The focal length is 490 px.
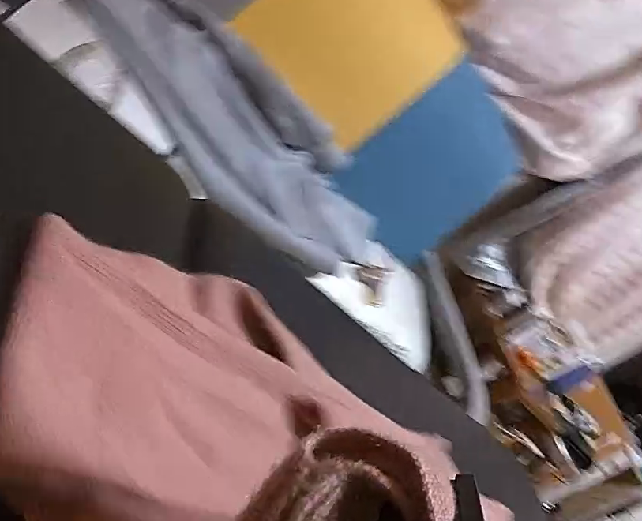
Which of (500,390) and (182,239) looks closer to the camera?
(182,239)

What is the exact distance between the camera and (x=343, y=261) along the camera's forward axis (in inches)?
35.28

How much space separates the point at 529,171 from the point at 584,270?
53.4cm

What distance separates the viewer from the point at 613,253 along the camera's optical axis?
4.910ft

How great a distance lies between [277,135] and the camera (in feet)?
2.742

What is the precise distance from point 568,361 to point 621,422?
2.561 ft

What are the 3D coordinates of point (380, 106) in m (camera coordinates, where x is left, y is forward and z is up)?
(-0.109, 0.968, 0.322)

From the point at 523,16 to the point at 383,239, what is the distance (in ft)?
2.138

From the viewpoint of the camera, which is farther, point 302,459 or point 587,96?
point 587,96

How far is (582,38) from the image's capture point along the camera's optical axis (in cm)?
101.2

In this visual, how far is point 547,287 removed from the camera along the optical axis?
1597 millimetres

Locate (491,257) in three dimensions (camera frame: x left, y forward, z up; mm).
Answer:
(-544, 1496, 17)

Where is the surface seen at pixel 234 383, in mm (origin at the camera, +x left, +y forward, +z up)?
(54, 285, -72)

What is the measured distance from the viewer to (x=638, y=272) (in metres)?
1.586

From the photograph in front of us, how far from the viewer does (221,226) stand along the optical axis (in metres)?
0.456

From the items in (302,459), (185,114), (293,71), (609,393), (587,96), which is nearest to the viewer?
(302,459)

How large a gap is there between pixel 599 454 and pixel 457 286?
4.153ft

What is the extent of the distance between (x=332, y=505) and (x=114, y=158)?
0.351m

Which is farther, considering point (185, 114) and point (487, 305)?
point (487, 305)

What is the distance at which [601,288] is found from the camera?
163.9 cm

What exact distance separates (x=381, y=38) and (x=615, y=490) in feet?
9.369

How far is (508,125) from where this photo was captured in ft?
3.892

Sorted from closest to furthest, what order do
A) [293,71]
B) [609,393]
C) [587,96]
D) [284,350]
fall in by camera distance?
1. [284,350]
2. [293,71]
3. [587,96]
4. [609,393]
